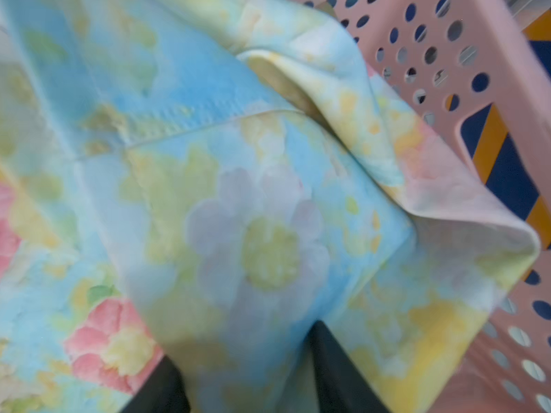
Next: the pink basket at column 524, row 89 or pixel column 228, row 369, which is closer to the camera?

Pixel column 228, row 369.

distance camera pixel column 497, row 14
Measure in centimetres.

11.6 cm.

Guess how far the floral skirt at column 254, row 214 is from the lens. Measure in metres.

0.078 m.

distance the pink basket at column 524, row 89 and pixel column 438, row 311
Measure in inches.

3.9 in.

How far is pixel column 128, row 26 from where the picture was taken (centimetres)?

6.0 cm.

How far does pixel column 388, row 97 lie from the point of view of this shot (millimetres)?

116 mm.

